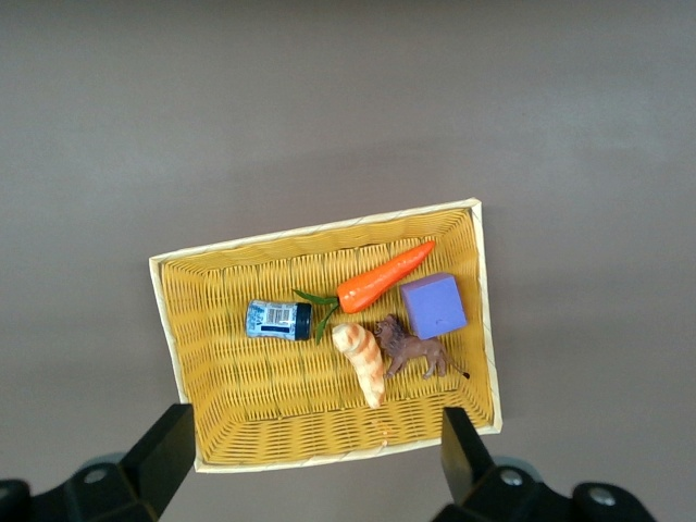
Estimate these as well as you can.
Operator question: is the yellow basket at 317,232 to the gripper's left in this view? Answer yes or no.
yes
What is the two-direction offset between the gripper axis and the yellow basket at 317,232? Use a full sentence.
To center the yellow basket at 317,232 on the tool axis, the gripper moves 0.9 in to the left and 2.3 in up.
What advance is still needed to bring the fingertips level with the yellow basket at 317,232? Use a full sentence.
Depth-wise, along the approach, the yellow basket at 317,232 lies in front of the fingers by 12.3 in.
